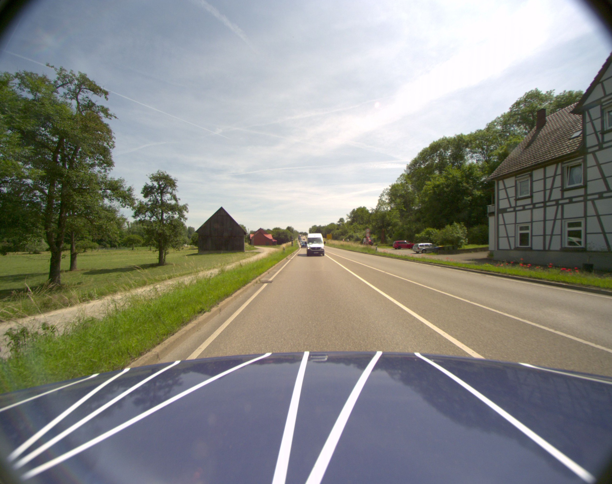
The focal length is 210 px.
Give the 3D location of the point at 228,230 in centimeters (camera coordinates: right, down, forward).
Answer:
(-1853, -329, 5049)

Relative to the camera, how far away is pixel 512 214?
19462 mm

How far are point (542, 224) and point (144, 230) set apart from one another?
1492 inches

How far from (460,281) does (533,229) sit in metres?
15.6

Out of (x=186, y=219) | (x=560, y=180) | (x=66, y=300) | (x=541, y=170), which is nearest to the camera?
(x=66, y=300)

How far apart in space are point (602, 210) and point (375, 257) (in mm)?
14885

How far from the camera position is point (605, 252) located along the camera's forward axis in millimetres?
13595

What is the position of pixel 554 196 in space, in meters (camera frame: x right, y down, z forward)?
(18.81, -3.60, 16.37)

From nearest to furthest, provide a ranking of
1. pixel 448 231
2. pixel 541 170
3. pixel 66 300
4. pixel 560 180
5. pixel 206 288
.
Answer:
pixel 206 288, pixel 66 300, pixel 560 180, pixel 541 170, pixel 448 231

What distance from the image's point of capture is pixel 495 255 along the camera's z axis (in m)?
20.8

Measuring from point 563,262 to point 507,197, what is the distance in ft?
23.2

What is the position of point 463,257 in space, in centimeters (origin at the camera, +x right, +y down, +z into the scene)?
(1805, 155, 2486)

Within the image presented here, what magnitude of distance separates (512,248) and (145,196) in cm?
3814

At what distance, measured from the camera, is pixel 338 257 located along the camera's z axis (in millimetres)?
23659

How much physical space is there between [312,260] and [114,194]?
16074 mm

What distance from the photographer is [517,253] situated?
18775 mm

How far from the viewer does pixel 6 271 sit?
88.9ft

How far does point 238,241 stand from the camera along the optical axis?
51191mm

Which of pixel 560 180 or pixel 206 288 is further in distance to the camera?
pixel 560 180

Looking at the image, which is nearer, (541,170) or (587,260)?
(587,260)

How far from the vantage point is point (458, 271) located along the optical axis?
11.0m

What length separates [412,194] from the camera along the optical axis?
7828 cm

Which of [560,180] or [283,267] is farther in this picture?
[560,180]
